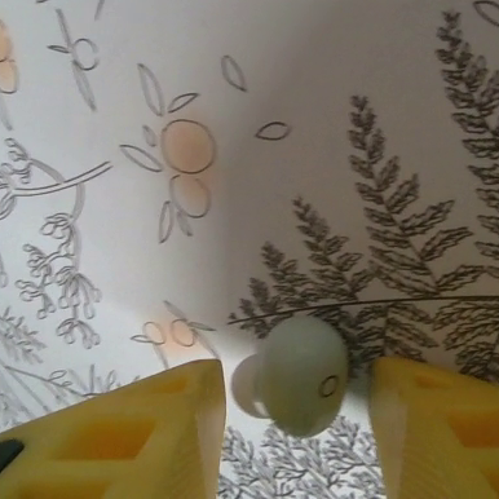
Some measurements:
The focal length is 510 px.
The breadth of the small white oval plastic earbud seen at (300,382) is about 1.7 centimeters.
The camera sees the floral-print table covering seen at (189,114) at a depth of 9.6 centimeters.
